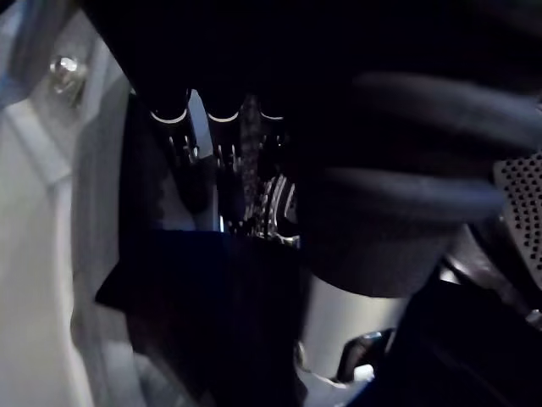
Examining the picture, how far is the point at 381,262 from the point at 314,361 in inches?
1.89

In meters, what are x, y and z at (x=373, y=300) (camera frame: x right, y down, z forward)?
(0.030, 0.028, 0.083)

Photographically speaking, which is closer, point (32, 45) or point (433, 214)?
point (433, 214)

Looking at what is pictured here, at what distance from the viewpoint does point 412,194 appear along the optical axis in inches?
2.53

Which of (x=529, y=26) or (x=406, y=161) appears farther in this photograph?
(x=406, y=161)

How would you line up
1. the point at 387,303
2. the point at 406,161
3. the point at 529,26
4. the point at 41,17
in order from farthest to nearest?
the point at 41,17
the point at 387,303
the point at 406,161
the point at 529,26

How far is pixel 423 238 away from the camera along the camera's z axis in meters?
0.07

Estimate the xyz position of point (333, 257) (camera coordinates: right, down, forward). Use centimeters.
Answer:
(1.7, 1.4, 8.0)

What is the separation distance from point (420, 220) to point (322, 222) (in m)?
0.03

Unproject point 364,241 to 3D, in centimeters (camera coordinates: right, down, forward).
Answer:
(2.4, 0.8, 7.4)

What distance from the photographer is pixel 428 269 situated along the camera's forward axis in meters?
0.08

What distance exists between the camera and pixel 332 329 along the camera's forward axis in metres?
0.09

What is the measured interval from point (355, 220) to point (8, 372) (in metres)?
0.19

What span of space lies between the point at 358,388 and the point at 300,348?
0.084 feet

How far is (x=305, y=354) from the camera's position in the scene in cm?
9.8

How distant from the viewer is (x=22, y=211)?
0.558 feet

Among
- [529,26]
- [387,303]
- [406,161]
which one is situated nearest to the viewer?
[529,26]

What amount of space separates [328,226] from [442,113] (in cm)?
3.8

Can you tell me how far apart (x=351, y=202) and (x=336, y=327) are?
46 millimetres

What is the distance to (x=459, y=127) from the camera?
5.6 cm

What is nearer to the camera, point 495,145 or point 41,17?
point 495,145

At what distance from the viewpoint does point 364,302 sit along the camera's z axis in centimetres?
8.3

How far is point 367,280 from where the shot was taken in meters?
0.08
